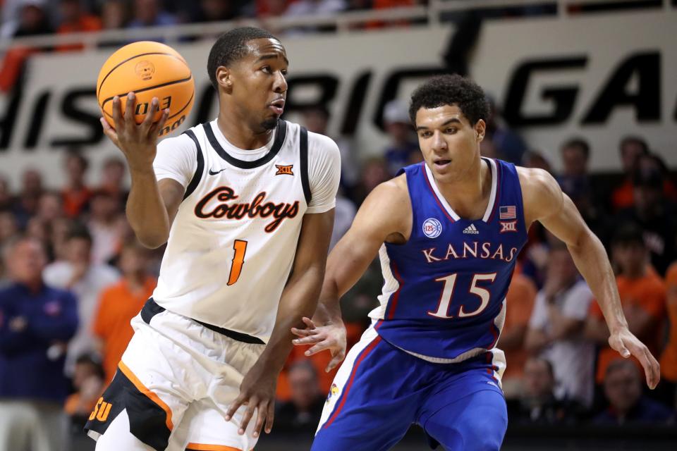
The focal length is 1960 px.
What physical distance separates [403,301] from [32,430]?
653cm

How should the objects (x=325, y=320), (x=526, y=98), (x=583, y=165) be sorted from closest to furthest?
(x=325, y=320) → (x=583, y=165) → (x=526, y=98)

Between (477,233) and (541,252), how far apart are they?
7.69 m

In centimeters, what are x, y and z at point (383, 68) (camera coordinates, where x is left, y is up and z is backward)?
(-53, 184, -2292)

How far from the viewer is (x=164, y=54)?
8.62 m

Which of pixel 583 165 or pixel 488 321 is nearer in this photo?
pixel 488 321

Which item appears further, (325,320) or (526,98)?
(526,98)

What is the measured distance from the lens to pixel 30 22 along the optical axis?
26500mm

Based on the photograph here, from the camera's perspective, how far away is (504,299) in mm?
10508

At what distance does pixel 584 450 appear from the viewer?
14641 millimetres

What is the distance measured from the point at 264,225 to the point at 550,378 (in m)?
6.90

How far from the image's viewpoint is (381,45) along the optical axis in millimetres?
23031

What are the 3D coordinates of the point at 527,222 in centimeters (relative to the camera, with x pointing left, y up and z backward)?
(-99, 2, -1022)

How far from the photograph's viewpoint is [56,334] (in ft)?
53.1

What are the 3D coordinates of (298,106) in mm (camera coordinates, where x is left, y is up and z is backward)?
(475, 1425, -23344)

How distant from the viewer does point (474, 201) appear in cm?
1010

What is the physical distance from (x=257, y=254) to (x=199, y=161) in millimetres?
504

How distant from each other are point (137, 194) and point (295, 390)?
9.10 meters

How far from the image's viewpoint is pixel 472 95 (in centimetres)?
1002

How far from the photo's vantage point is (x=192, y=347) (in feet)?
28.6

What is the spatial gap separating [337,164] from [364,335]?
1646 mm

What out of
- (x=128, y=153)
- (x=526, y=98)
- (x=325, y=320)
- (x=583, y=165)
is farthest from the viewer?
(x=526, y=98)

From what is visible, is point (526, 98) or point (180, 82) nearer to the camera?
point (180, 82)
